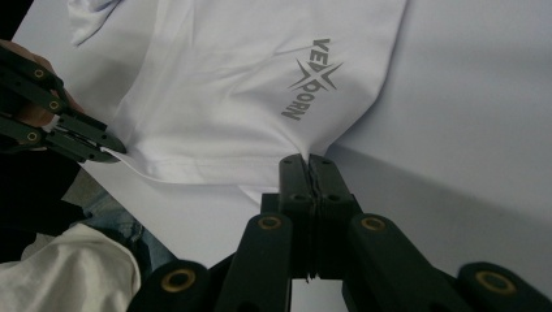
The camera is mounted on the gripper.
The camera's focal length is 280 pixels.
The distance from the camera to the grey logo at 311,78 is 14cm.
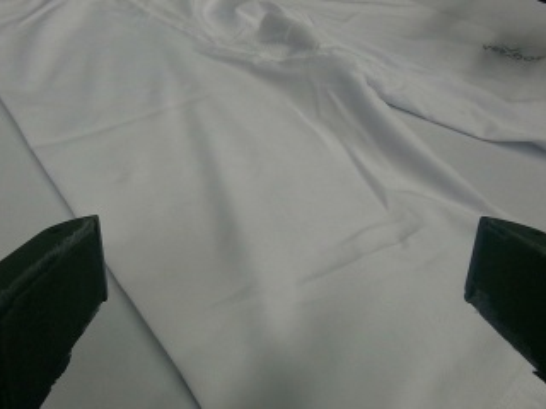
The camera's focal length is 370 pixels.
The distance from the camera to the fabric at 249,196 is 19cm.
